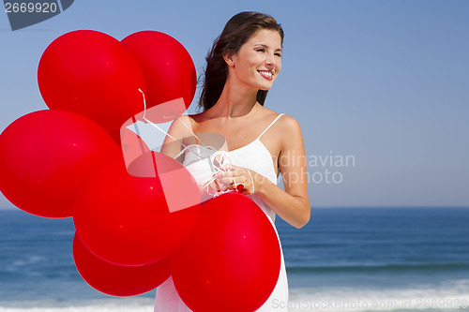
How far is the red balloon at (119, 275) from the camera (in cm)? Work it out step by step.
Endpoints: (72, 249), (169, 276)
Real size ≈ 39.5 cm
Size in the image = √((169 - 72)² + (276 - 249)²) = 101 px
Focal length ≈ 530 px
Distance from the camera = focal length × real size / size in the image = 530 × 39.5 / 101 = 207.3 cm
